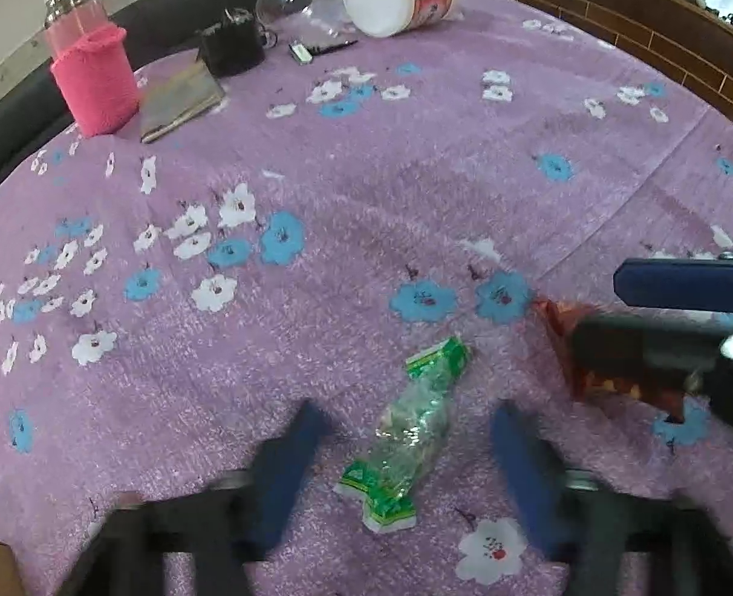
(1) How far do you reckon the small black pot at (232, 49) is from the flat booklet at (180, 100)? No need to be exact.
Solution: 7 cm
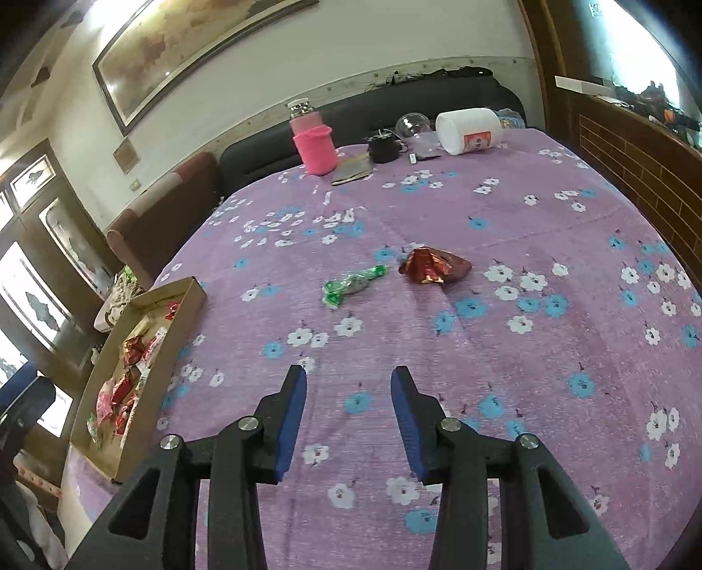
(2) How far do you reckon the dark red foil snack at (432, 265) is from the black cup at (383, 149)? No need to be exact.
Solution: 38 cm
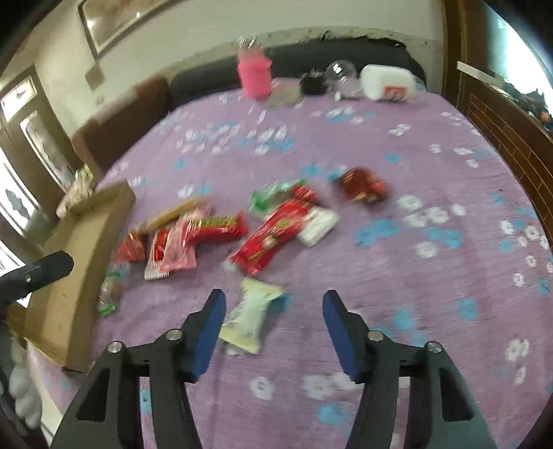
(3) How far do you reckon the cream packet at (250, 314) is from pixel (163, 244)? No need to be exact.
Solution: 13 cm
